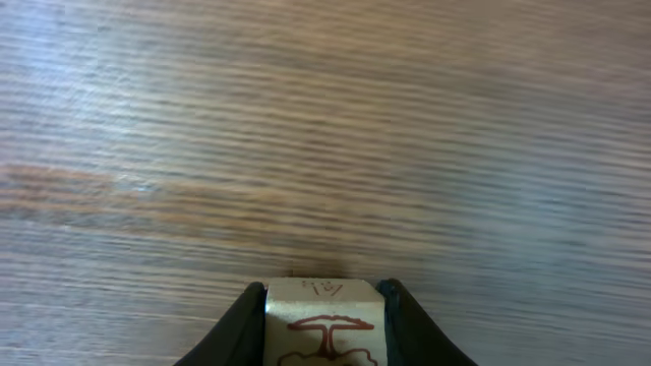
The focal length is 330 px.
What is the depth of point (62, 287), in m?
0.10
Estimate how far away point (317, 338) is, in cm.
7.6
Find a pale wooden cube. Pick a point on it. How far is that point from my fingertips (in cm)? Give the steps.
Where the fingertips would meet: pixel (323, 300), depth ≈ 9.5 cm
Pale wooden cube: pixel (323, 329), depth ≈ 7.6 cm
Forward = object depth - fingertip depth = 7.6 - 9.5 = -1.9 cm
Right of the fingertips ≈ 0.0 cm
Down from the fingertips ≈ 0.0 cm
Distance = √(forward² + right² + down²) = √((-1.9)² + 0.0² + 0.0²) = 1.9 cm
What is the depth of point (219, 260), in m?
0.11
